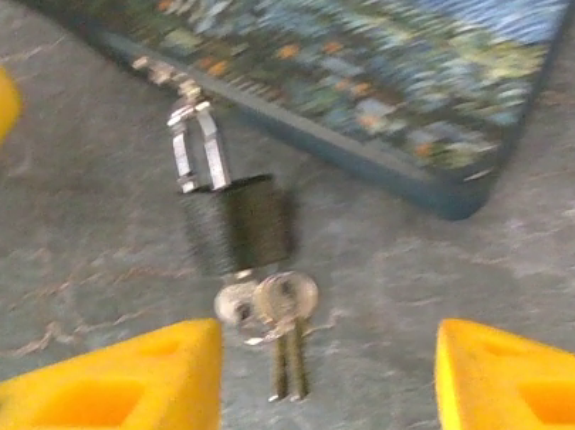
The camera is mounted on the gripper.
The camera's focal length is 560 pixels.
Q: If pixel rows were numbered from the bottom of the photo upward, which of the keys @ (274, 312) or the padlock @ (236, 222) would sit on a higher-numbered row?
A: the padlock
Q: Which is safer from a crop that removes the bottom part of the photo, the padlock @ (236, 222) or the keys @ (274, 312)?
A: the padlock
